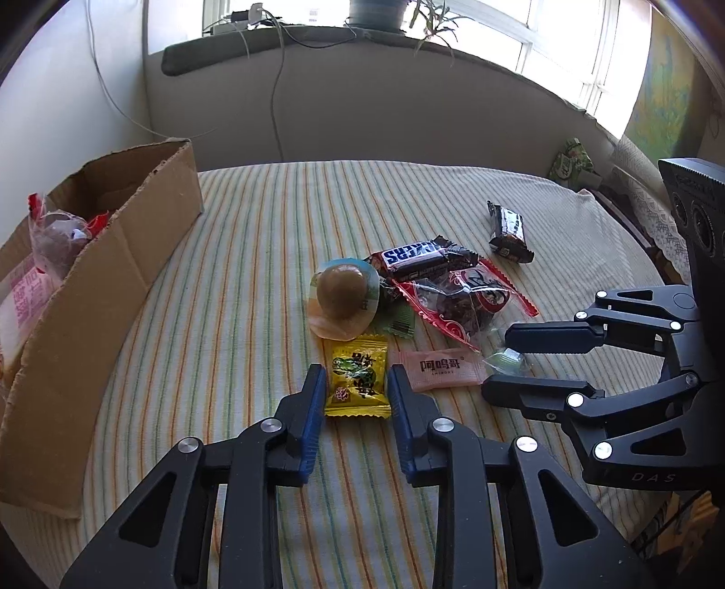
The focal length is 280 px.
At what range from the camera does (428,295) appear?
0.446 ft

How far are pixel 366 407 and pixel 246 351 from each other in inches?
2.53

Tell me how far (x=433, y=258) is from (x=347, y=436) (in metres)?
0.106

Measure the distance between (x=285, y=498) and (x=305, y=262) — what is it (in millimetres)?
133

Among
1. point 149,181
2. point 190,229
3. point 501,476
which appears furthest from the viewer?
point 190,229

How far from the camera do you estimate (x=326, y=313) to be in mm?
140

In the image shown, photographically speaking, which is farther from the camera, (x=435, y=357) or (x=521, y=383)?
(x=435, y=357)

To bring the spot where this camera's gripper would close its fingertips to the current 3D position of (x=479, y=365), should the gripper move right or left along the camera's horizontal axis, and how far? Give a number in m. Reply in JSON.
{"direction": "right", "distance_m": 0.063}

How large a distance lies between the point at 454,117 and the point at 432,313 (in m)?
0.657

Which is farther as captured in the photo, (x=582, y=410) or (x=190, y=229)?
(x=190, y=229)

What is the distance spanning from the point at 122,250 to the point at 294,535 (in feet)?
0.508

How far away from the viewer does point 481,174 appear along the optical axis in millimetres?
301

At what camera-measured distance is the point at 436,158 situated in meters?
0.639

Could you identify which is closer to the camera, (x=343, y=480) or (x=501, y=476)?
(x=501, y=476)

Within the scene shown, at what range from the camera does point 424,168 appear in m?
0.283

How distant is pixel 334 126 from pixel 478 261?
523 mm

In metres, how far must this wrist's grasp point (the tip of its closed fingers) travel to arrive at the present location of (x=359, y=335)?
0.020

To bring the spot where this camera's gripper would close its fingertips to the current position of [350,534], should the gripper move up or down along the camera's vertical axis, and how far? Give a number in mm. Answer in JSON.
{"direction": "down", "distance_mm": 55}

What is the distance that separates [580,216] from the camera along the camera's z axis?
0.948 ft

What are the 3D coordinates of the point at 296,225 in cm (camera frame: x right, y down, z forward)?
(-4.4, -5.4, 19.4)

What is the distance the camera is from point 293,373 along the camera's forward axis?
12.5 centimetres

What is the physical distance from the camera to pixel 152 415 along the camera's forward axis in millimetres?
97

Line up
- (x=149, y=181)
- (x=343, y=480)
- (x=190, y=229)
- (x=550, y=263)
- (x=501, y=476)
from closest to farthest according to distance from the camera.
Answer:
(x=501, y=476)
(x=343, y=480)
(x=149, y=181)
(x=190, y=229)
(x=550, y=263)

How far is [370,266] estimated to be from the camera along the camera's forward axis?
0.479ft

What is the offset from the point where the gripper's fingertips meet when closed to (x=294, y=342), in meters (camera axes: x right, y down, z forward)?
(-0.031, -0.014, 0.006)

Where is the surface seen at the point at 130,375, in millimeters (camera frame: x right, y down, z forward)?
(-120, 40, 107)

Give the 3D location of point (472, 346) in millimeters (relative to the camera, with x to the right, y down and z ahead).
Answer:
(54, 22, 122)
